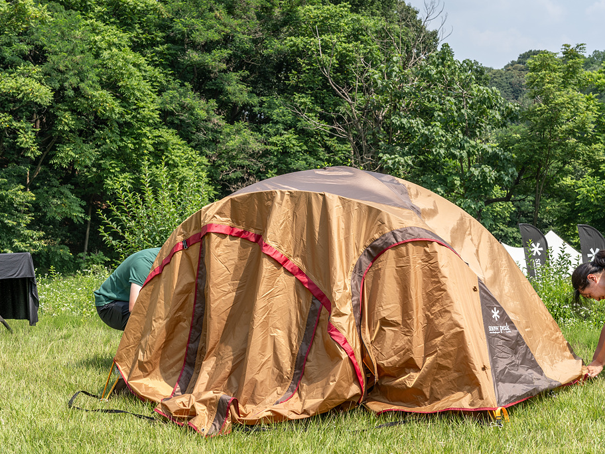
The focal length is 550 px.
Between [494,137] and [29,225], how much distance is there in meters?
21.1

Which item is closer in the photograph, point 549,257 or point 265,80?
point 549,257

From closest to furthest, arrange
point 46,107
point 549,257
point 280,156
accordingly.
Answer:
1. point 549,257
2. point 46,107
3. point 280,156

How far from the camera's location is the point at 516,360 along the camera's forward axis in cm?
383

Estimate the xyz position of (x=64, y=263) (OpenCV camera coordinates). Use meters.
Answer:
(-8.32, 1.26, 19.55)

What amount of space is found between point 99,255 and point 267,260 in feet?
55.3

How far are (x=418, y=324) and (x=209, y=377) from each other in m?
1.54

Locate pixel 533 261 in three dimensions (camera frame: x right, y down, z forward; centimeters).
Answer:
(359, 53, 846)

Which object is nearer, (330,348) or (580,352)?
(330,348)

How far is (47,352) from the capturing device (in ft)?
19.5

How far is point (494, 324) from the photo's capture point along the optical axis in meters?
3.85

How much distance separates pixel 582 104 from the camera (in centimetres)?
2346

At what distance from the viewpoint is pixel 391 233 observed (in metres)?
3.83

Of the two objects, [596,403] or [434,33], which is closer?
[596,403]

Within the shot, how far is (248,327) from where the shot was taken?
4.03 m

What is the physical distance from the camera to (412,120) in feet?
49.2

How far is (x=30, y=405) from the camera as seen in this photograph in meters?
4.08

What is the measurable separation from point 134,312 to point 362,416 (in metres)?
2.04

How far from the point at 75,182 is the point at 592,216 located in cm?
2321

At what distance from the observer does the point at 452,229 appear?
169 inches

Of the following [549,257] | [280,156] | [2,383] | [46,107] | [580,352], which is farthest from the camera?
[280,156]

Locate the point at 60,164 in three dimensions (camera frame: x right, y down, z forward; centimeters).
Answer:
(-796, -207, 1832)

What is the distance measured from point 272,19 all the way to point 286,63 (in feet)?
6.16
